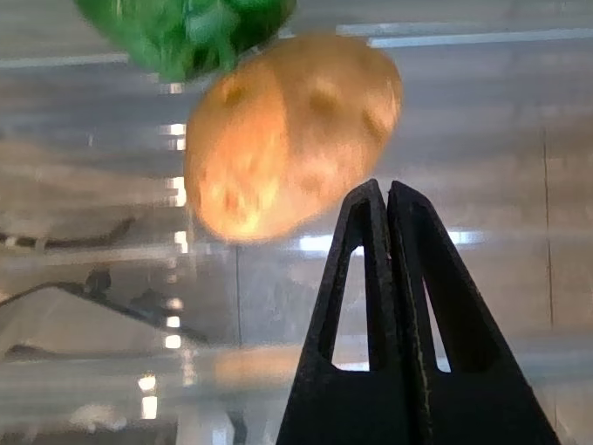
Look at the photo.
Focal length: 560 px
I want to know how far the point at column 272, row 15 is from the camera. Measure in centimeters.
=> 22.3
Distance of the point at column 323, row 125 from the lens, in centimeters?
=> 20.4
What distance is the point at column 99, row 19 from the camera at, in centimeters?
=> 20.8
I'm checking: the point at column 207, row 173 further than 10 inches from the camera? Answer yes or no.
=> No.
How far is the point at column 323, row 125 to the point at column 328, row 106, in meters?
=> 0.007
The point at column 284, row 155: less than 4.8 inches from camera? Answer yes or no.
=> No.
